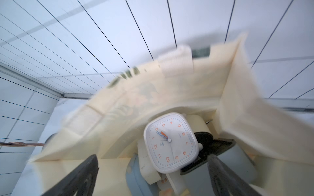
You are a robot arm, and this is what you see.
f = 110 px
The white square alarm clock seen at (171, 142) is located 9.4 centimeters from the end effector's fingertips.
